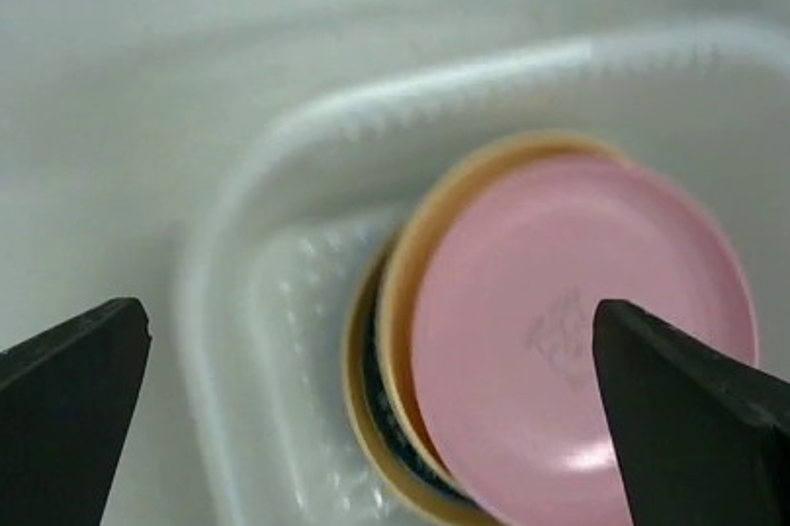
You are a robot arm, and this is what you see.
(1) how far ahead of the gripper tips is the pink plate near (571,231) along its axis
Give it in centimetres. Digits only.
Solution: 19
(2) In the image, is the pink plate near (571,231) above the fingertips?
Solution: Yep
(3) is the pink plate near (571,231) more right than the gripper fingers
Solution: Yep
